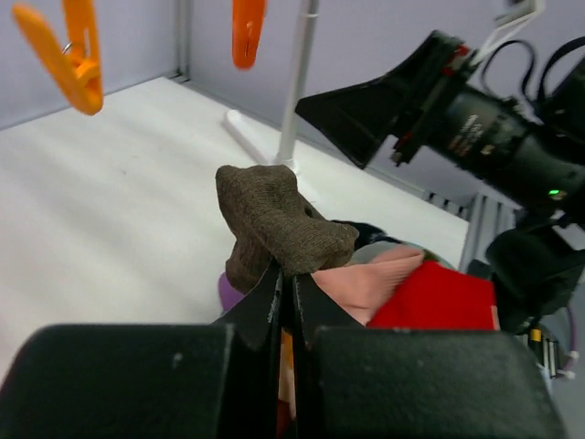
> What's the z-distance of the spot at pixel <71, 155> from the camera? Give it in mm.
It's roughly 537 mm from the lens.
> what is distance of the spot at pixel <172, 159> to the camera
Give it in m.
0.579 m.
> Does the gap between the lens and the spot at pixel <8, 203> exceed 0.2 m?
Yes
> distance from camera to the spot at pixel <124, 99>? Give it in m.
Somewhere near 0.684 m.
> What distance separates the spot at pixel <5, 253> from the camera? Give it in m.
I'd say 0.395 m.
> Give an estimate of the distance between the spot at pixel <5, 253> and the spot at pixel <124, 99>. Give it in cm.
39.6 cm or so.
